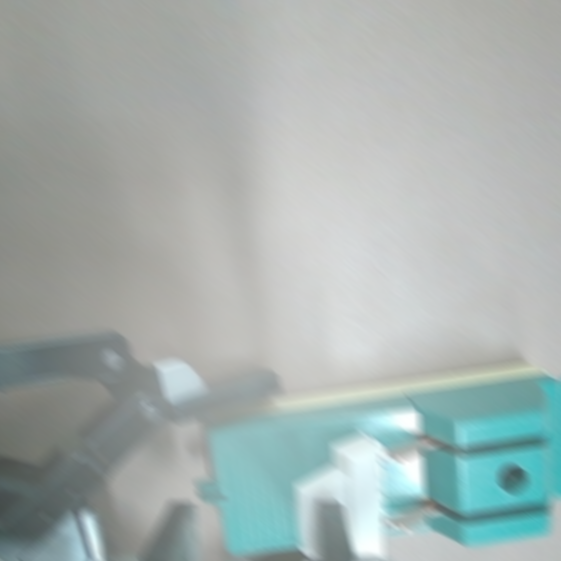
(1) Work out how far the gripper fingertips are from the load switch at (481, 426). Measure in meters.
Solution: 0.077 metres
